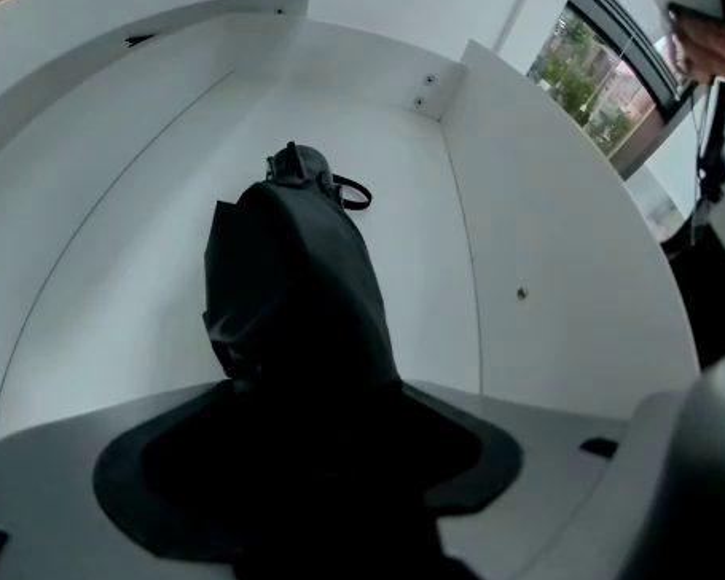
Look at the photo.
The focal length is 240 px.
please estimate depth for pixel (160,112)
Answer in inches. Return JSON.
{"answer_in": 5}
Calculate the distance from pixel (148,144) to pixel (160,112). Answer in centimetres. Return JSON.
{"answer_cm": 3}
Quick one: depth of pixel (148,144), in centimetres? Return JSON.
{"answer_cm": 13}
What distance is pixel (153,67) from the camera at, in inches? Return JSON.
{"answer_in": 4}
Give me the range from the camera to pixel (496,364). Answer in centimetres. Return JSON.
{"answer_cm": 13}
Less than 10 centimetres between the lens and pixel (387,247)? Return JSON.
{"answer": false}
